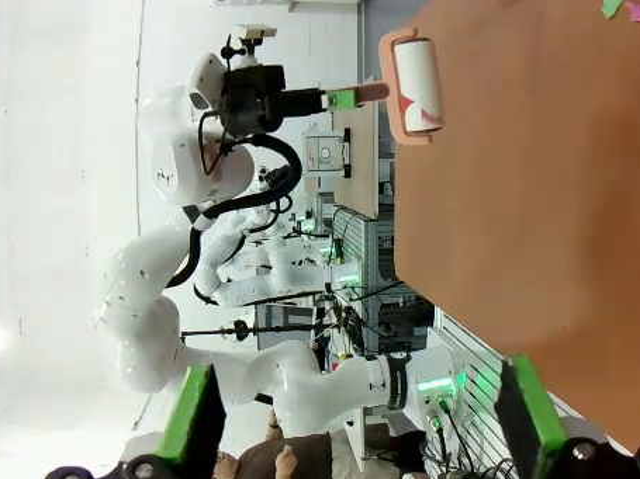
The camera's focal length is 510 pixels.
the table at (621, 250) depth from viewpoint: 42.8 cm.
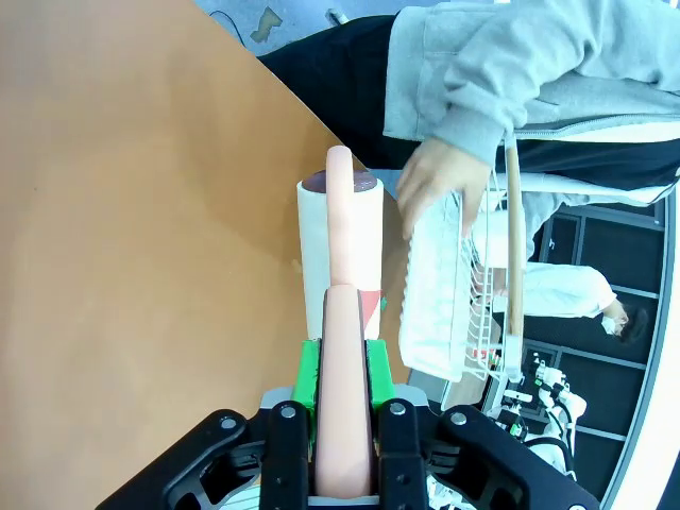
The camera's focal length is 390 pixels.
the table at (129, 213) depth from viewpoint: 34.0 cm.
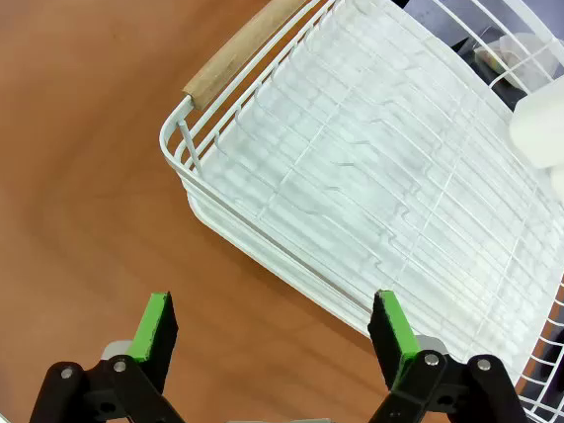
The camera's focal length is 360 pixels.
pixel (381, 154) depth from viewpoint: 30.6 cm.
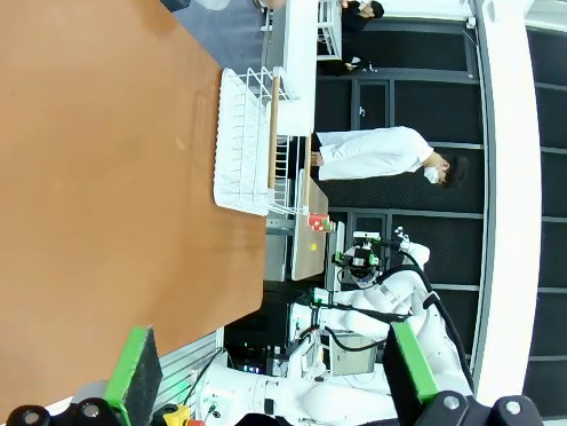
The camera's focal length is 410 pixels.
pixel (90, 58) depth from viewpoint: 46.1 cm.
